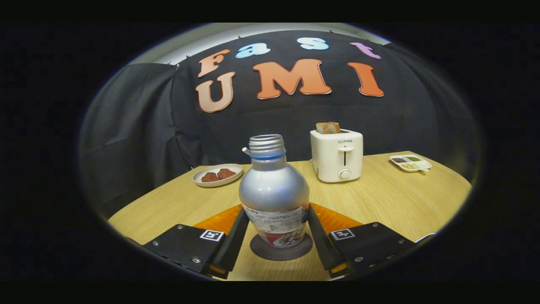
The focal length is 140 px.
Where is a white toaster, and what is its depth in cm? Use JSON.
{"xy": [336, 148], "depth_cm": 31.7}
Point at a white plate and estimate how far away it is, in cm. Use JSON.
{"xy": [233, 167], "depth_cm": 61.6}
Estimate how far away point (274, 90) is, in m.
0.638
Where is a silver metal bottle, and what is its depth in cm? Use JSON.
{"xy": [274, 188], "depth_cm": 10.6}
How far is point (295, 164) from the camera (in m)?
0.583
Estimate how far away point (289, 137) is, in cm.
70.9
